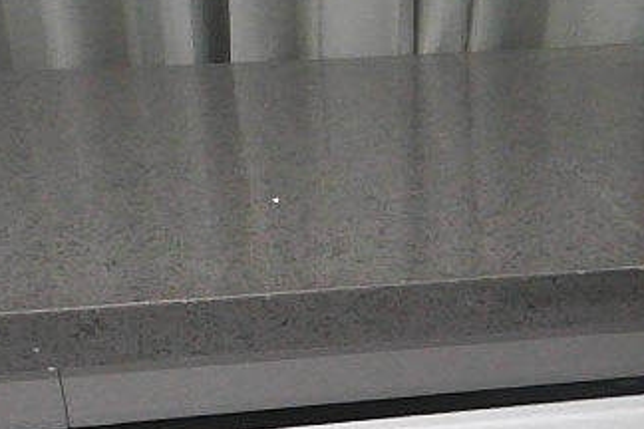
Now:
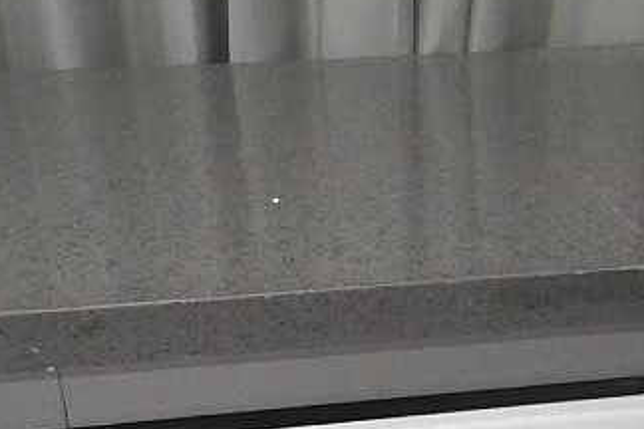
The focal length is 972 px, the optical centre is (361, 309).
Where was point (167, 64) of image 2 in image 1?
[169, 63]
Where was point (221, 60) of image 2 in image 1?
[222, 60]
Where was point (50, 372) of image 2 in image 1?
[51, 372]
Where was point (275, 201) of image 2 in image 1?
[276, 201]
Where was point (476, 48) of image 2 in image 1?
[475, 48]
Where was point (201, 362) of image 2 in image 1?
[202, 362]
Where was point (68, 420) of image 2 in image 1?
[69, 419]
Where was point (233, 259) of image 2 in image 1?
[234, 258]
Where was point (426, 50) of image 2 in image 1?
[426, 50]
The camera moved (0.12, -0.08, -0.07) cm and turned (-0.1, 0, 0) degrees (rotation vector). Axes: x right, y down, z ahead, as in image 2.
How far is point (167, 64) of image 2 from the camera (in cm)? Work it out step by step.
In image 1: (169, 63)
Lens distortion: small
With the camera's turn undone = (169, 63) rotated by (0.1, 0, 0) degrees = (169, 61)
Shift in y = 61 - 64 = -3 px, too small to triangulate
Depth ≈ 109.7 cm
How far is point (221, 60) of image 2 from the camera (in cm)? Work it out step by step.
In image 1: (222, 60)
Lens distortion: small
With the camera's turn undone = (222, 60) rotated by (0.1, 0, 0) degrees = (222, 58)
Shift in y = 58 - 60 = -2 px, too small to triangulate
Depth ≈ 111.6 cm
